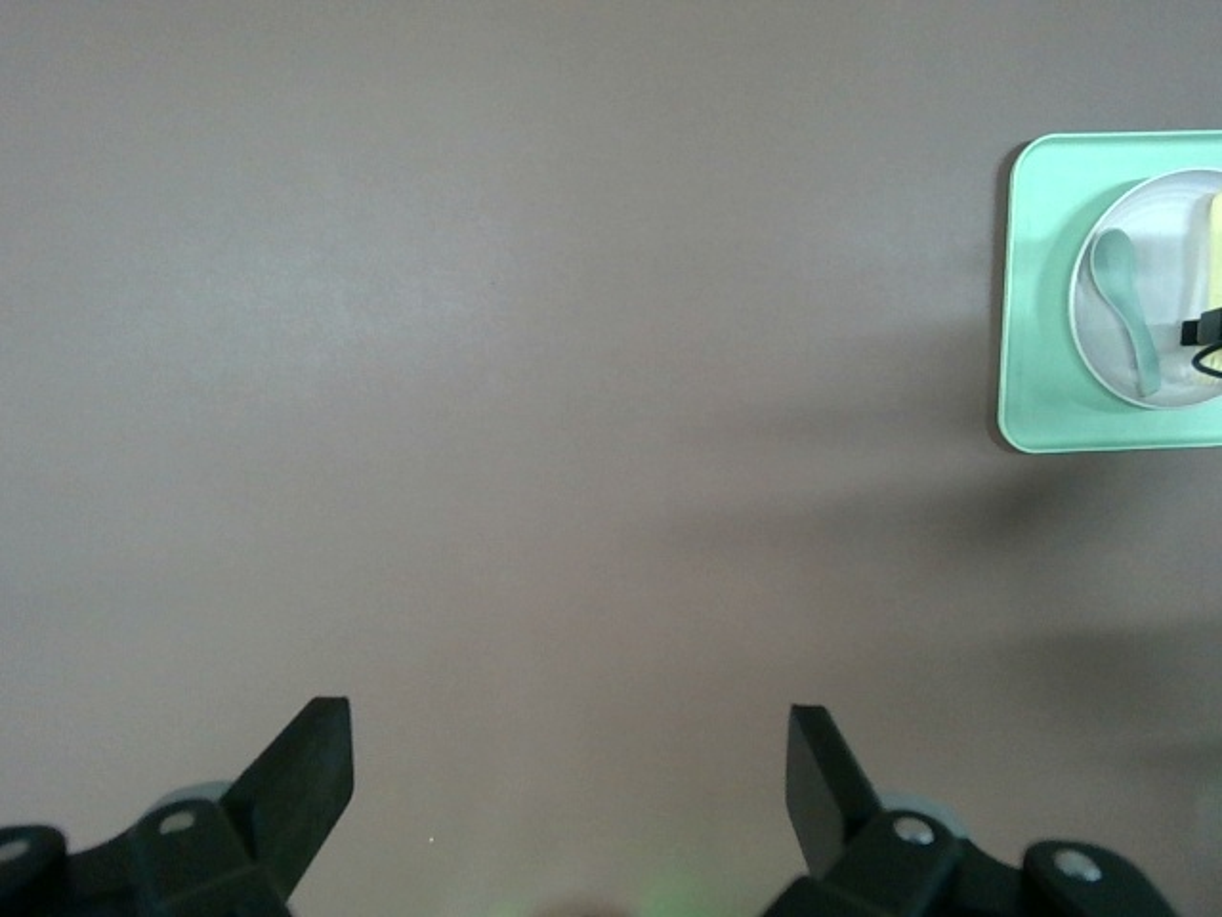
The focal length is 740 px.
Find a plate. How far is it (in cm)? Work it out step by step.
Location: (1165, 211)
Endpoints: (1145, 180), (1145, 407)
Apparent span = 407 − 180 = 227 px
Real span ≈ 19.1 cm
Depth = focal length × real span ÷ apparent span = 740 × 19.1 ÷ 227 = 62.3 cm
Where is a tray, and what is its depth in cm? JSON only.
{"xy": [1054, 409], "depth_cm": 64.8}
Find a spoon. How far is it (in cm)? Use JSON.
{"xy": [1114, 256], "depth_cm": 62.0}
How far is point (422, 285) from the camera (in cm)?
61.2
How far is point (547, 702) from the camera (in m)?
0.673
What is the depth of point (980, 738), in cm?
69.7
